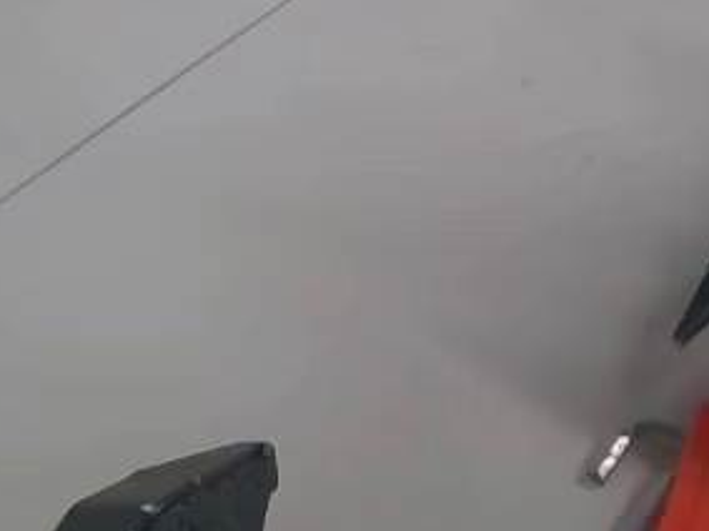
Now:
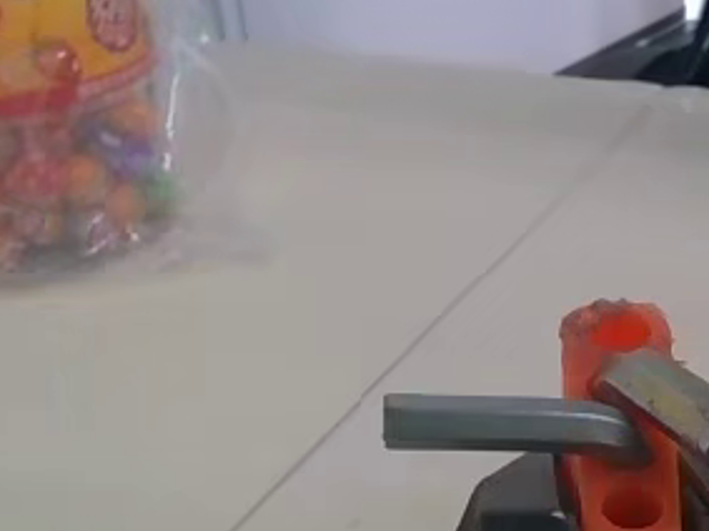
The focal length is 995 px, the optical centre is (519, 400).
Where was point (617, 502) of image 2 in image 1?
moved
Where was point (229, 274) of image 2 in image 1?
out of view
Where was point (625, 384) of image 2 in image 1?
moved
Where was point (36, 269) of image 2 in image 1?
out of view
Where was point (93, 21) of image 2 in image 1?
out of view
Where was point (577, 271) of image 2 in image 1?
out of view
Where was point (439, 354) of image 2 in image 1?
out of view
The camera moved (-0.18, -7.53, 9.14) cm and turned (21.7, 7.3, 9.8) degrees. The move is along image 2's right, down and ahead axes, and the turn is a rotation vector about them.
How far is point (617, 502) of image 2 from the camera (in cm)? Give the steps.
In image 1: it moved, so can't triangulate
Estimated depth ~ 7.8 cm
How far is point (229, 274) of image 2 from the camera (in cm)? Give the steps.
In image 1: out of view, so can't triangulate
Estimated depth ~ 43.5 cm
